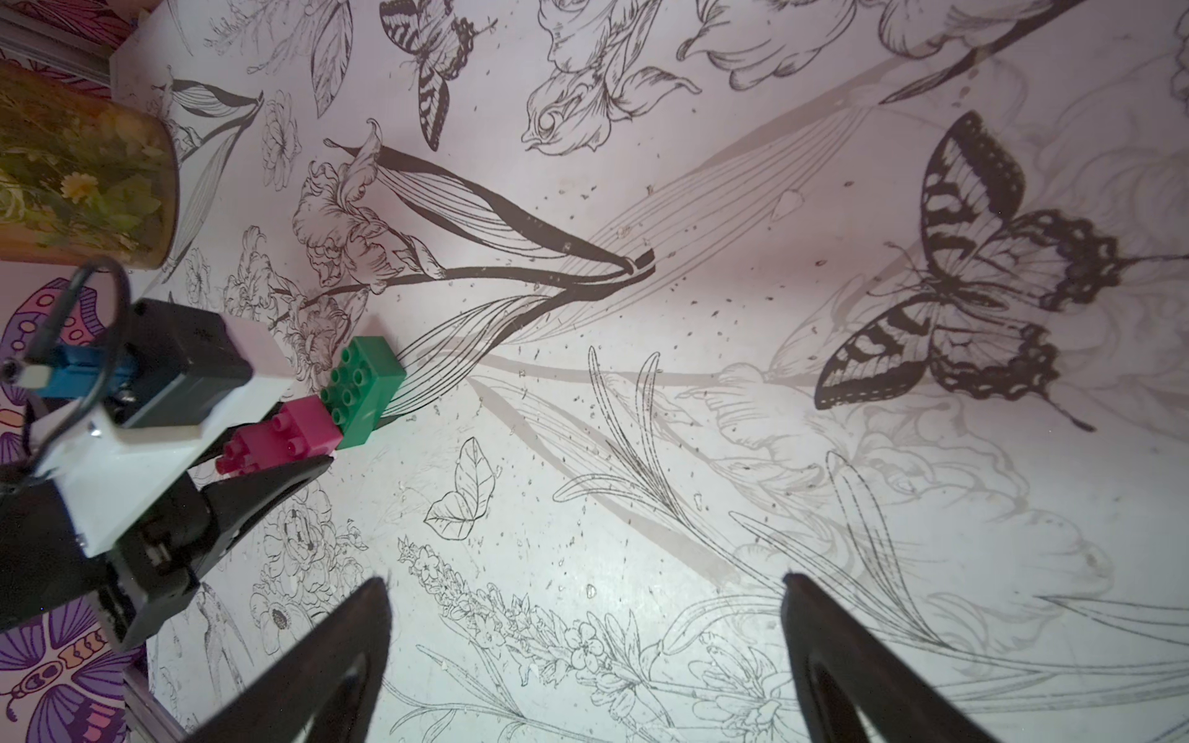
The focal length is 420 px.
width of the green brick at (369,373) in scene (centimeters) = 3.6
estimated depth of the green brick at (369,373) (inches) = 9.5
